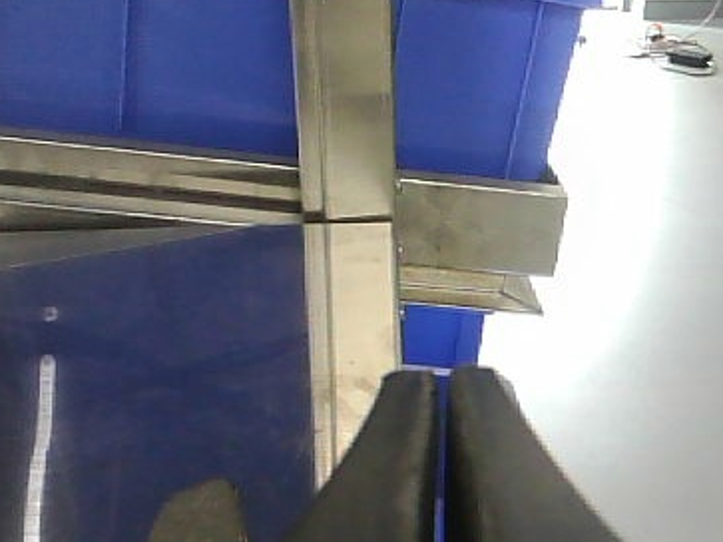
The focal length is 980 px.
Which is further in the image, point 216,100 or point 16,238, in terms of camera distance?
point 216,100

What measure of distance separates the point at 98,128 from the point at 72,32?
0.071 m

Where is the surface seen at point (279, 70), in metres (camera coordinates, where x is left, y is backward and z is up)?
(0.059, -0.718, 0.146)

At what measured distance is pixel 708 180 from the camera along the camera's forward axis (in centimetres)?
304.2

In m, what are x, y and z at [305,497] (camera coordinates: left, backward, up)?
(0.021, -0.396, -0.087)

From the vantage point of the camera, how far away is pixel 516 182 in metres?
0.735

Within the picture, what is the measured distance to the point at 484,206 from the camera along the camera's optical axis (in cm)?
72.4

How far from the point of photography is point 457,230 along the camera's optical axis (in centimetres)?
73.2

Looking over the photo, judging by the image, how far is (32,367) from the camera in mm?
497

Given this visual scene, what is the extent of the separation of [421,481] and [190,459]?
34.0cm

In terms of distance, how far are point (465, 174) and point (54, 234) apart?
299 millimetres

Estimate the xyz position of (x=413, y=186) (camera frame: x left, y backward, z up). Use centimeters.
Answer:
(-3.8, -71.7, 6.1)

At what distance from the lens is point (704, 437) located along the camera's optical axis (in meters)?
1.876

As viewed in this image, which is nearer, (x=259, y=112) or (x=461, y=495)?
(x=461, y=495)

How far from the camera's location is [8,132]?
2.308 feet

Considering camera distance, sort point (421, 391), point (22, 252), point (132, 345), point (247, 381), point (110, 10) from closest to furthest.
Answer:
point (421, 391) < point (247, 381) < point (132, 345) < point (22, 252) < point (110, 10)

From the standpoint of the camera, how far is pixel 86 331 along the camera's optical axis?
1.743 feet

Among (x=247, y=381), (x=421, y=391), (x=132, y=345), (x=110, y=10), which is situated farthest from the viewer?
(x=110, y=10)

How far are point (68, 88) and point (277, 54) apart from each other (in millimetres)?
151

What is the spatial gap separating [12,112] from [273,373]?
0.364 meters

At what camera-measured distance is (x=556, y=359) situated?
84.48 inches

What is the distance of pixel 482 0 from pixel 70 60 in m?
0.297

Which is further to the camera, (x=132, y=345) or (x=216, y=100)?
(x=216, y=100)
